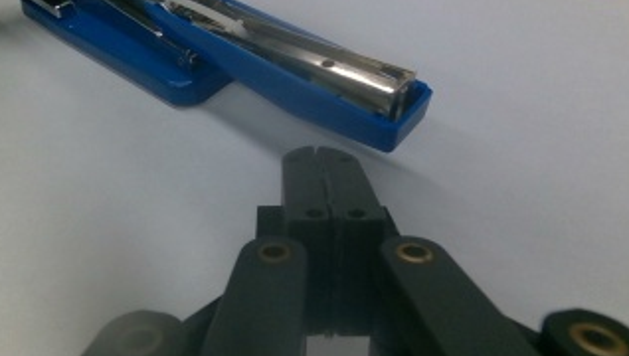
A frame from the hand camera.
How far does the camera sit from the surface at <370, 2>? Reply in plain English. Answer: The surface at <370, 2> sits about 228 mm away.
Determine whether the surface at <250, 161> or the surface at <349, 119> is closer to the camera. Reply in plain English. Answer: The surface at <349, 119> is nearer.
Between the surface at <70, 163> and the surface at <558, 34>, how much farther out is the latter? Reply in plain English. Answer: Depth difference is 66 mm.
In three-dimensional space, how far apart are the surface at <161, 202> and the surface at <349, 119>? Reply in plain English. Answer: Straight line: 69 mm.
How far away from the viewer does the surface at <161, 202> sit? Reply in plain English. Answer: Its depth is about 143 mm.
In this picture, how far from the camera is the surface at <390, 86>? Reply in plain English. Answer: About 127 mm.
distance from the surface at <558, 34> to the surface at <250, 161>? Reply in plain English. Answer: They're about 168 mm apart.
